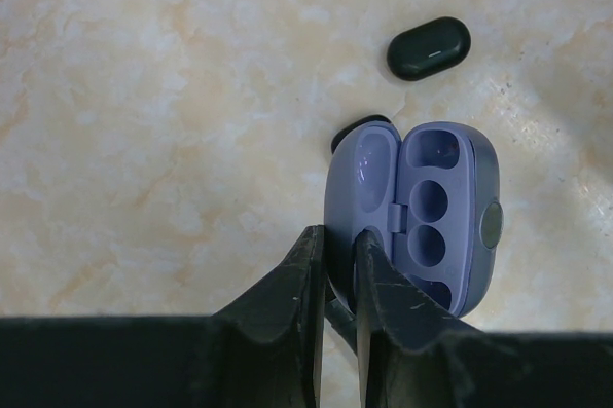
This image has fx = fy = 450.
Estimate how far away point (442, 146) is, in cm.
13.5
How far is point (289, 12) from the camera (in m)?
0.367
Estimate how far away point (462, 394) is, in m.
0.035
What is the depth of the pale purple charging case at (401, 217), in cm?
14.0
